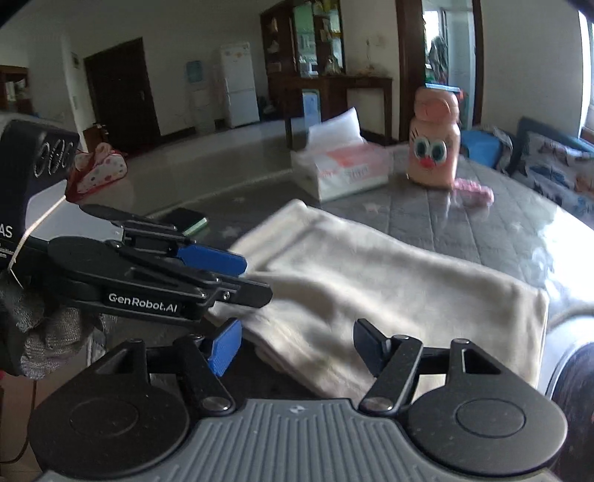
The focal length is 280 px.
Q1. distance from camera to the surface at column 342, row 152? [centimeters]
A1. 34.8 centimeters.

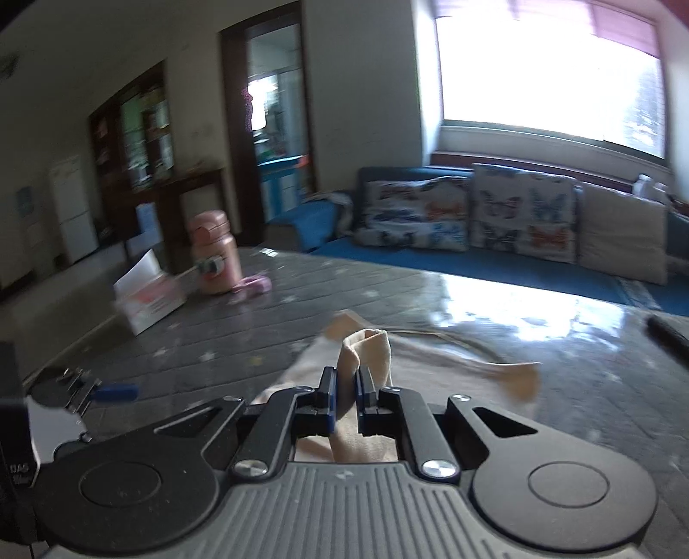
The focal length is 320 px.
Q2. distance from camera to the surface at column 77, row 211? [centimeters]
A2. 306.6 centimeters.

